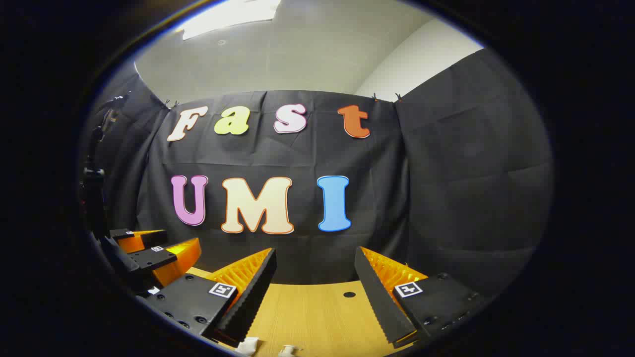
- estimated depth of the surface at x=267, y=143: 84.1 cm
- the surface at x=422, y=148/the surface at x=267, y=87 farther from lens: The surface at x=267, y=87
- the surface at x=381, y=104 vs the surface at x=277, y=274 closest: The surface at x=277, y=274
- nearer item, the surface at x=298, y=116 vs the surface at x=254, y=241: The surface at x=254, y=241
- 3D dist the surface at x=277, y=274 to the surface at x=254, y=241: 23.2 cm
- Distance (the surface at x=267, y=87, the surface at x=267, y=143): 226.9 cm
- direct distance the surface at x=298, y=116–the surface at x=422, y=148: 75.1 cm
